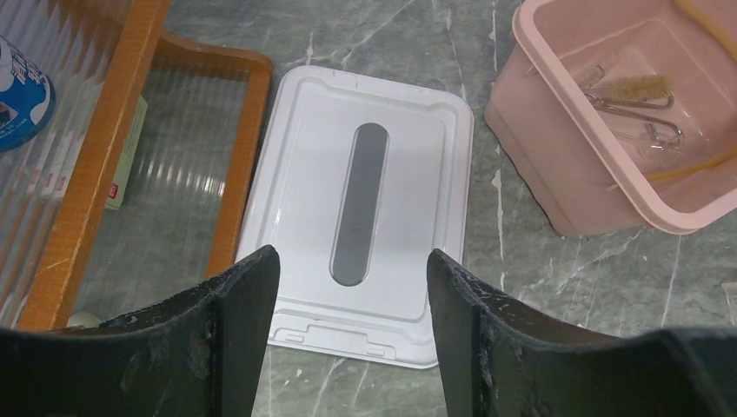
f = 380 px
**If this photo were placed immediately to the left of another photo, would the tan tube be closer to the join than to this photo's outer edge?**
yes

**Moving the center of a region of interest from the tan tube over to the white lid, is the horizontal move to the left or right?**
left

